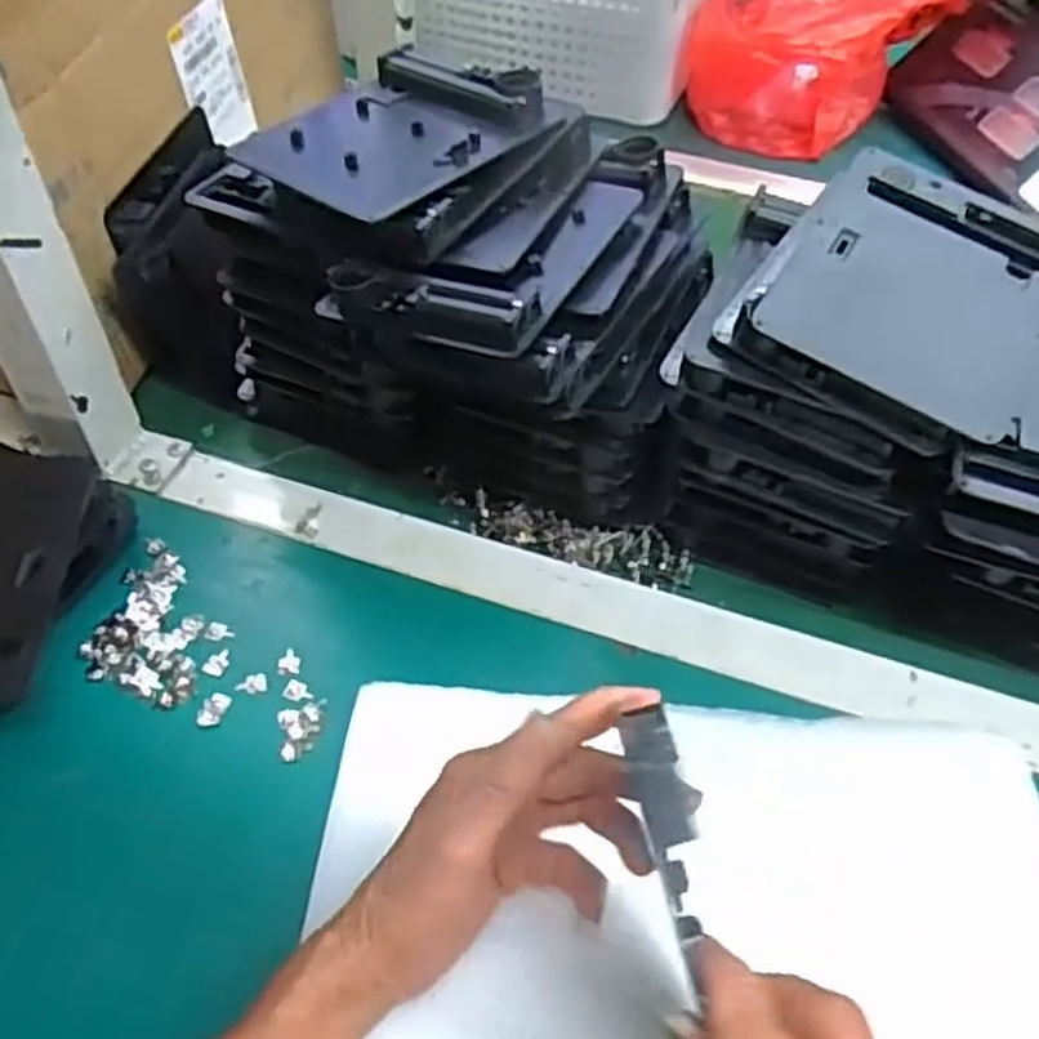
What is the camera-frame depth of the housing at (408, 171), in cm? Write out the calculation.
Opposite edges: (296, 221), (538, 73)
Physical span parallel to the image plane ≈ 14.0 cm
Apparent span = √((538 - 296)² + (221 - 73)²) = 284 px
Focal length ≈ 970 px
Distance = focal length · physical span / apparent span = 970 · 14.0 / 284 = 47.8 cm
